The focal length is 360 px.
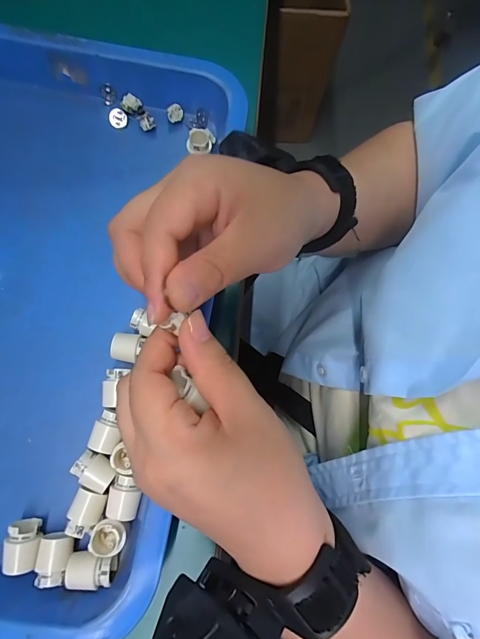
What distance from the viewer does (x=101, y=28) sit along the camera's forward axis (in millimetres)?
885

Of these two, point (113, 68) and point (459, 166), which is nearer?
point (459, 166)

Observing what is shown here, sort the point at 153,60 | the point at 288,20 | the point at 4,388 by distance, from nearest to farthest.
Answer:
the point at 4,388 < the point at 153,60 < the point at 288,20

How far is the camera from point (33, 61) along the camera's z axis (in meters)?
0.317

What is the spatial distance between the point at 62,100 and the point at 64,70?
0.024m

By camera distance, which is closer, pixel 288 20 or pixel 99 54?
pixel 99 54

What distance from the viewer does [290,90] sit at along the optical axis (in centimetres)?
112.9

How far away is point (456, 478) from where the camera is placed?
0.177m

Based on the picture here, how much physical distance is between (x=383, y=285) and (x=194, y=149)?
192 millimetres

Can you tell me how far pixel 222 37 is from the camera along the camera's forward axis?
969 millimetres

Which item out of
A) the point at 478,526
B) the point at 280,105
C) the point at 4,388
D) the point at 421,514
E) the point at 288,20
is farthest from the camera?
the point at 280,105

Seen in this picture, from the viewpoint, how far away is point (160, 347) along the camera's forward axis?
0.551 feet

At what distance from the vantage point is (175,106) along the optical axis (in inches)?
12.73

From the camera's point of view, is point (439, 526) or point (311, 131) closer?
point (439, 526)

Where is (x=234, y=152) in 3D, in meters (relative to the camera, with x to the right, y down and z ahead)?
(-0.004, -0.111, 0.237)

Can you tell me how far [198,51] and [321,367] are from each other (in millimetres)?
1085

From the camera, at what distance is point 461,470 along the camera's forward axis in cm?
17.7

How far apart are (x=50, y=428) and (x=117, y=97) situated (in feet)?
0.979

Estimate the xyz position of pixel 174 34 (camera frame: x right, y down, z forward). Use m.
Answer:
(-0.173, -0.752, 0.943)

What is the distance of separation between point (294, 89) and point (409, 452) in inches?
48.26

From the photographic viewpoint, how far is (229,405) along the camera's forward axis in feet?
0.516

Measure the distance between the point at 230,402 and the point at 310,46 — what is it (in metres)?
1.155

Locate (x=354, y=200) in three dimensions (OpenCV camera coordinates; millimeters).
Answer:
(75, -79, 236)
